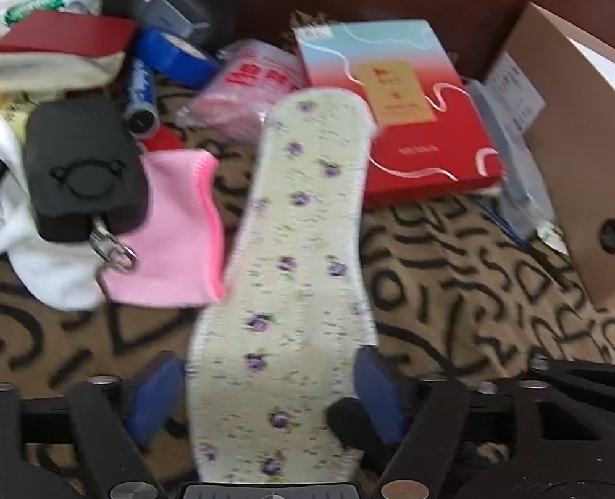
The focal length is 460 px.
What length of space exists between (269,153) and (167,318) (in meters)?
0.096

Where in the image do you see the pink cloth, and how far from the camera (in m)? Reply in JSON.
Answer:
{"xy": [171, 231], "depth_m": 0.192}

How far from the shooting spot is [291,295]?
0.192 meters

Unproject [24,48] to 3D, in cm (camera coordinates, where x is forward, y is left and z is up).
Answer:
(22.2, 16.9, 12.3)

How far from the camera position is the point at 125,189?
0.163 metres

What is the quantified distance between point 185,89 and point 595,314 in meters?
0.342

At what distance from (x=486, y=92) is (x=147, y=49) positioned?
29.2cm

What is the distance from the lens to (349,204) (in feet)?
0.708

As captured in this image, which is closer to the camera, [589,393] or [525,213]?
[589,393]

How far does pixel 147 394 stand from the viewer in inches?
4.03

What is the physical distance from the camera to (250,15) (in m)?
0.355

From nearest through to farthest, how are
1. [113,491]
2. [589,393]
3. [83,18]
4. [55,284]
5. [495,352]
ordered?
[113,491]
[589,393]
[55,284]
[495,352]
[83,18]

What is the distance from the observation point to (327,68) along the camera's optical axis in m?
0.283

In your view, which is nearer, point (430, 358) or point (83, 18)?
point (430, 358)

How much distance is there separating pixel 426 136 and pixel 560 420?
211 millimetres

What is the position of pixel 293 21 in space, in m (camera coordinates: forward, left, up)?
(0.367, 0.009, 0.197)

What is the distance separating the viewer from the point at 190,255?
0.192m

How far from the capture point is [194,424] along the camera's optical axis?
0.159 metres

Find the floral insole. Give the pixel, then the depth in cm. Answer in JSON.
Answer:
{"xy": [301, 250], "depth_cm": 20.4}

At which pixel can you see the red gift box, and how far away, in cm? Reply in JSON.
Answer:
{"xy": [405, 120], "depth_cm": 26.9}
